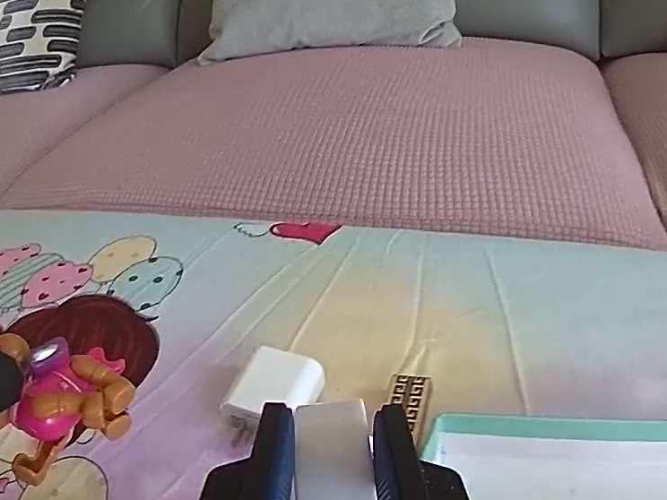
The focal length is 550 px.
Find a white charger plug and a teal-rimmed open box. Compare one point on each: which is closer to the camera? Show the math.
White charger plug: at (271, 381), depth ≈ 28.3 cm
Teal-rimmed open box: at (629, 426), depth ≈ 21.9 cm
Depths: 21.9 < 28.3
Closer to the camera: teal-rimmed open box
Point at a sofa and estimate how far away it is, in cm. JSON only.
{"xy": [407, 127], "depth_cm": 54.8}
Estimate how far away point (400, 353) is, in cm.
31.3
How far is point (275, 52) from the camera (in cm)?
79.1
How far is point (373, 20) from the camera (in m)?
0.74
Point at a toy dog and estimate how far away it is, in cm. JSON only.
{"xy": [65, 385], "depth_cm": 17.2}
